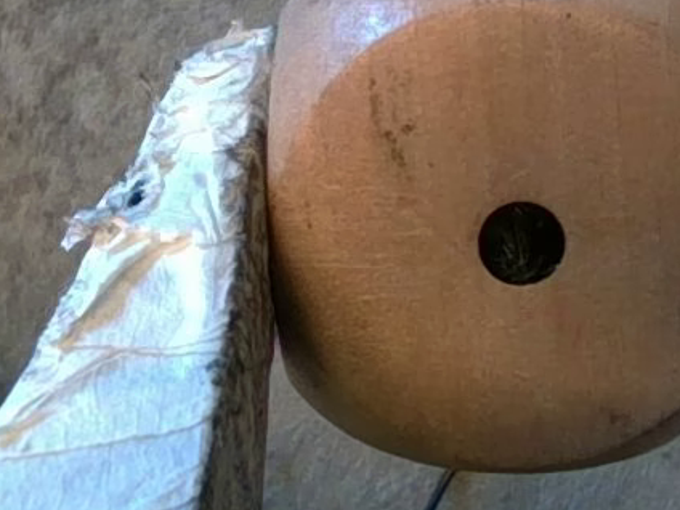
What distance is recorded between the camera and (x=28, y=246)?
0.651 meters

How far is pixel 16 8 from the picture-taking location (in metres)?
0.653

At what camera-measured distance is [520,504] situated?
2.003ft

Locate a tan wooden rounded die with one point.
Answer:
(523, 215)

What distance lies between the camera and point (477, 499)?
0.613m
